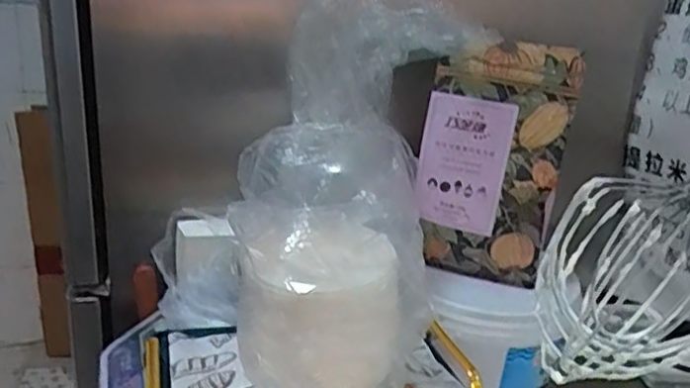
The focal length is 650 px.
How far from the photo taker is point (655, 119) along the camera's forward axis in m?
0.926

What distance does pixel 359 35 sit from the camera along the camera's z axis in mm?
757

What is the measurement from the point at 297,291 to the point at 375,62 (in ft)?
1.199

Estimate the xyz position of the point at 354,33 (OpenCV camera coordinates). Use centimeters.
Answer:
(1.1, -18.8, 76.1)

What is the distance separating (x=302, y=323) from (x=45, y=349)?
1942 millimetres

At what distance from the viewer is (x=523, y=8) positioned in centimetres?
107.7

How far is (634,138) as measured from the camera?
948mm

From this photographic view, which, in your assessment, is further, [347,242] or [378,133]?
[378,133]

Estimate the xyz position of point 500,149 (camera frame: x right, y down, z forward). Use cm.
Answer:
(18.2, -5.1, 75.8)

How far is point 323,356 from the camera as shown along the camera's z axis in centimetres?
54.7

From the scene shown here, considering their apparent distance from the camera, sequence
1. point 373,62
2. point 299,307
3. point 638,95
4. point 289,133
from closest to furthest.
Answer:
point 299,307 → point 289,133 → point 373,62 → point 638,95

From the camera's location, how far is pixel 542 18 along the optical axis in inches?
42.82

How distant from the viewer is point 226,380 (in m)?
0.629

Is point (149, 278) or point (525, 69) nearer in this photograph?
point (525, 69)

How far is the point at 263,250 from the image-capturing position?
552 millimetres

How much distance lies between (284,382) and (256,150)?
0.896ft

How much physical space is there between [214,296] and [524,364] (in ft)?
1.190

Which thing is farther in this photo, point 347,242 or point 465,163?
point 465,163

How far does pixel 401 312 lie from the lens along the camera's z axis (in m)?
0.601

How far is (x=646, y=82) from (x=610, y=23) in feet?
0.692

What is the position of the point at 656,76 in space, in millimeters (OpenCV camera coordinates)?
(443, -166, 923)

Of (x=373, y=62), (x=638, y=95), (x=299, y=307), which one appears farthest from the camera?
(x=638, y=95)

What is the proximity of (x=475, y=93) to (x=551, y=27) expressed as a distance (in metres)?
0.407
